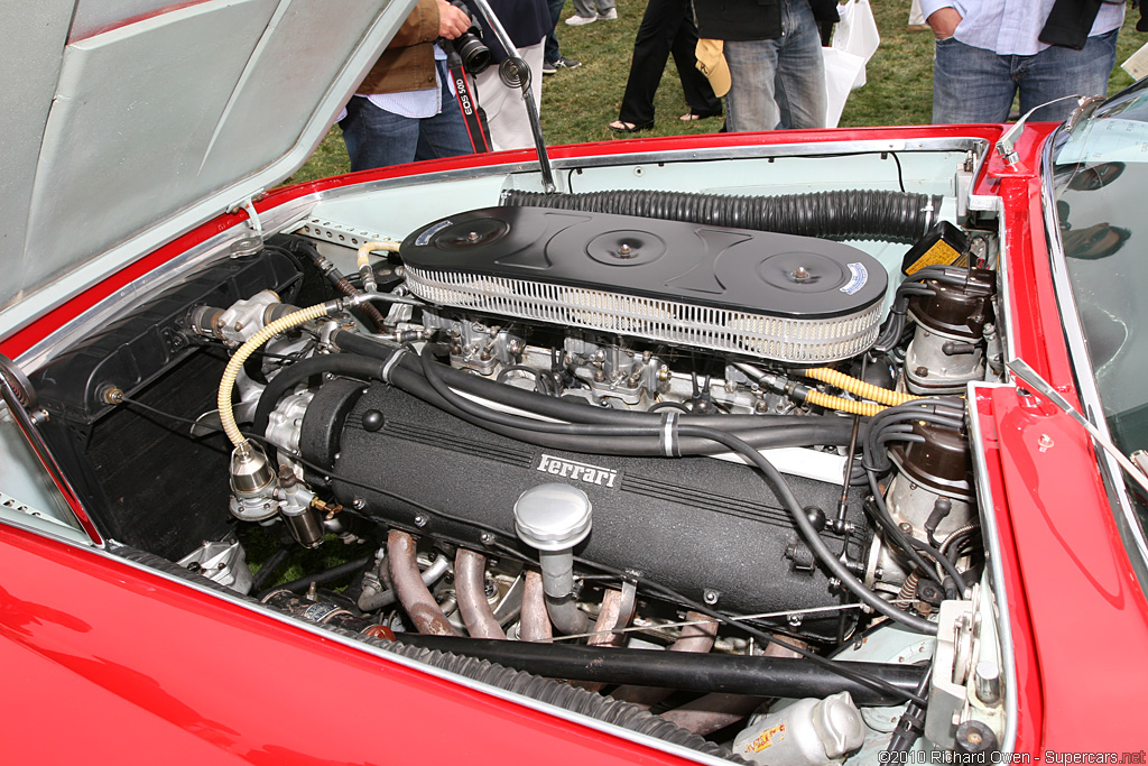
(1) What is the true length of the air filter element, not its size in pixels (m)?
Solution: 0.63
(2) If I'm looking through this camera, how far away is the black rubber hose located at column 679, row 670 (m)?
Solution: 1.17
(3) Hey, how wide's the black rubber hose located at column 679, row 670 (m)?
Solution: 0.04
(4) Not the length, the width: how wide is the yellow braided hose located at column 247, row 353 (m)?
Solution: 0.02
(5) Roughly how far is the air filter element located at column 656, row 280 from the black corrugated hose located at column 767, row 210 in the actual scene (m)?
Solution: 0.36
(6) Which of the yellow braided hose located at column 247, row 353 and the white shopping bag located at column 840, row 81 is the camera farther from?
Solution: white shopping bag
(7) If I'm looking through this camera, how far away is the black corrugated hose located at column 767, row 210 (m)?
Solution: 1.55
